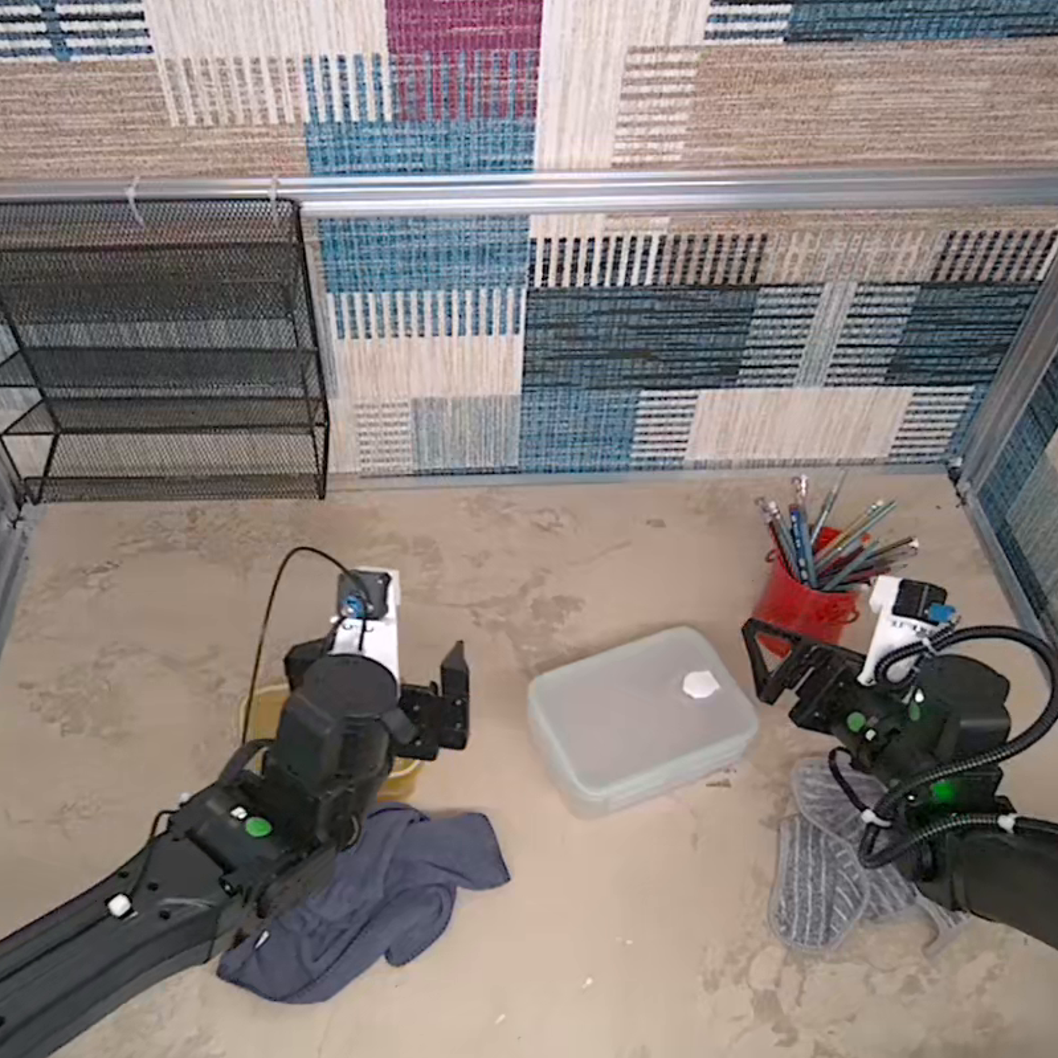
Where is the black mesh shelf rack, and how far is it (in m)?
(105, 348), 1.113 m
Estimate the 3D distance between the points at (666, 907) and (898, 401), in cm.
68.0
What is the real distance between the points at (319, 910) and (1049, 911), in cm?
54.2
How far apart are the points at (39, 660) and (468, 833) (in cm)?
51.7
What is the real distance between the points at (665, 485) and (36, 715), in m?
0.767
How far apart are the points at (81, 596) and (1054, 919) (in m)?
0.959
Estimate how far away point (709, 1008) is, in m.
0.843
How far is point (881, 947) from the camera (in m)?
0.875
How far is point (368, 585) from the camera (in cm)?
67.3
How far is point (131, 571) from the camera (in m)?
1.164
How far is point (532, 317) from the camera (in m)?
1.097
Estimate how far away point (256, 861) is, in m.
0.570
